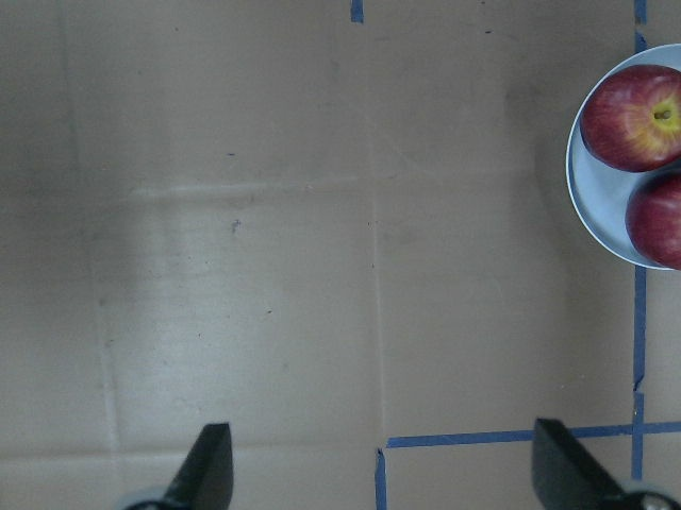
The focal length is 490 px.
[request] In end-effector terms, how much left/right and up/down until the tool tip points at the plate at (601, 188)? Roughly is fine.
[reply] Needs 21cm to the right and 8cm up to point at the plate.
[request] Tell me if the apple at (630, 122) is further right than the fingers.
[reply] yes
[request] How much distance separates the camera from the apple at (630, 122)? Roughly is fine.
[reply] That's 35cm.
[request] Tell me how much farther the gripper must advance to line up with the plate. Roughly is fine.
[reply] I'd say 27cm.
[request] For the apple at (630, 122), give the up-or-down offset from the gripper's boresight in the wrist image. Roughly is fine.
[reply] Nudge it 13cm up.
